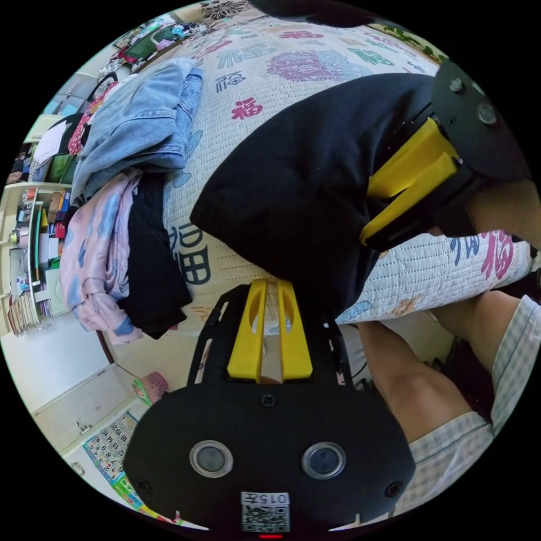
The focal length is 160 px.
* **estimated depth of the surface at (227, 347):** 7.0 centimetres.
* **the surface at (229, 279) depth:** 15.0 centimetres.
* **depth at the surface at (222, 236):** 13.0 centimetres.
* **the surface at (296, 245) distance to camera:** 12.0 centimetres.
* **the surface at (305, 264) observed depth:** 12.1 centimetres.
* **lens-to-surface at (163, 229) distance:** 14.8 centimetres.
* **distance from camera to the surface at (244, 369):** 6.1 centimetres.
